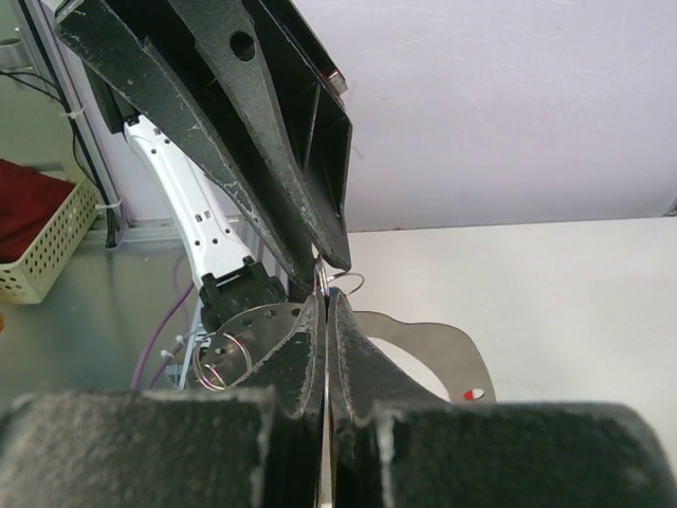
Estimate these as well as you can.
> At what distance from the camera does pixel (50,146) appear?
78.2 cm
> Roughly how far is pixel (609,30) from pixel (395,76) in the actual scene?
31.1 cm
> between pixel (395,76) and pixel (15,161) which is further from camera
pixel (15,161)
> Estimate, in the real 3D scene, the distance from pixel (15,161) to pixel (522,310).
89.2 cm
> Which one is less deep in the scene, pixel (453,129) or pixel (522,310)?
pixel (522,310)
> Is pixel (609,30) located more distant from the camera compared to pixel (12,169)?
no
